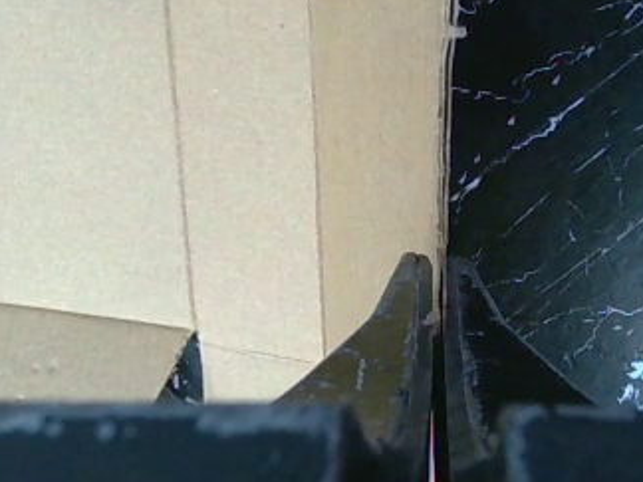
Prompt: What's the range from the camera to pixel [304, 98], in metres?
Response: 0.236m

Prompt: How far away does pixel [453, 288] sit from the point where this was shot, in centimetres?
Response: 12.1cm

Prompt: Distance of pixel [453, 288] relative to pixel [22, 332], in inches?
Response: 9.0in

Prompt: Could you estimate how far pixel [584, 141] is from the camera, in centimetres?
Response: 20.6cm

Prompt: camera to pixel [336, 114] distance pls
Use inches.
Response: 9.1in

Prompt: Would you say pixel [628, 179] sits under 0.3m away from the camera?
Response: Yes

